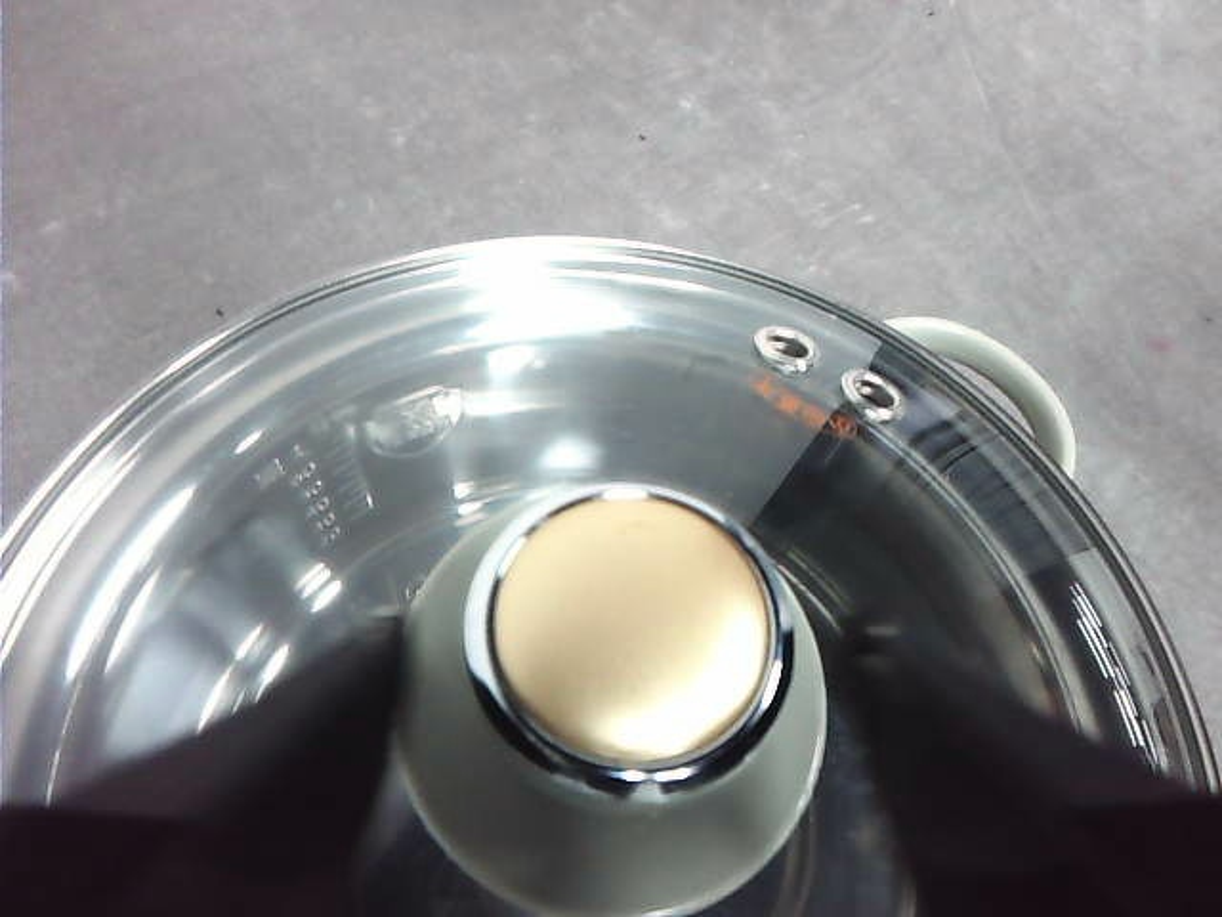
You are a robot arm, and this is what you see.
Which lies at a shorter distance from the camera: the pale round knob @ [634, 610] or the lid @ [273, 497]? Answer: pale round knob
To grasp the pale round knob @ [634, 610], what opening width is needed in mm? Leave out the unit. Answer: 39
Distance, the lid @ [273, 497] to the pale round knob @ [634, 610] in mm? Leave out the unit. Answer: 113
